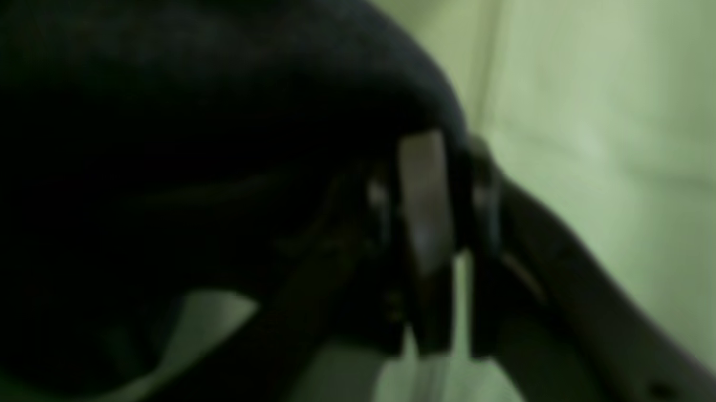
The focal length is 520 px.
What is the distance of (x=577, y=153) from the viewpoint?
262 mm

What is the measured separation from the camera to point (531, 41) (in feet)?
0.88

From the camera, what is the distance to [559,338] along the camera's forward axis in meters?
0.07

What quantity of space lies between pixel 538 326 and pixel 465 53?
216 millimetres

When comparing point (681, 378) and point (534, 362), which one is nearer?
point (681, 378)

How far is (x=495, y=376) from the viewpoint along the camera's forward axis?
243 mm

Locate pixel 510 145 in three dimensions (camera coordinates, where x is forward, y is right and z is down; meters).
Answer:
(0.260, 0.079, -0.028)

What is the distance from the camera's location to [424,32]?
0.871 feet

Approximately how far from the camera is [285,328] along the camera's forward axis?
0.07 m

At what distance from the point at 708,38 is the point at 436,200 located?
279mm

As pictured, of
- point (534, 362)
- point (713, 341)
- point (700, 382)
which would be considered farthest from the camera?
point (713, 341)

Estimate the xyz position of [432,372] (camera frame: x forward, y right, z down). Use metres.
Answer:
(0.242, 0.036, 0.081)

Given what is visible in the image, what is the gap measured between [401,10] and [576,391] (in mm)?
236

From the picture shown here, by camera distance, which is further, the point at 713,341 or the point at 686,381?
the point at 713,341

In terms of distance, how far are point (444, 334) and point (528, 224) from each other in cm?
3.1

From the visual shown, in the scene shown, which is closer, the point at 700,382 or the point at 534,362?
the point at 700,382

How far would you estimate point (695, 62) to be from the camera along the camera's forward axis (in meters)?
0.28

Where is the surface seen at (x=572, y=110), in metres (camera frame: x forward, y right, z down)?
(0.265, 0.114, -0.049)

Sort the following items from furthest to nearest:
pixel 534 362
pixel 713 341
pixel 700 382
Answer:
pixel 713 341 > pixel 534 362 > pixel 700 382

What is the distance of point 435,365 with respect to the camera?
243 mm

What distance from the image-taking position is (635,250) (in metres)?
0.26

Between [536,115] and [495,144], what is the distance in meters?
0.03

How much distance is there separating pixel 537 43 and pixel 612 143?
0.07 metres
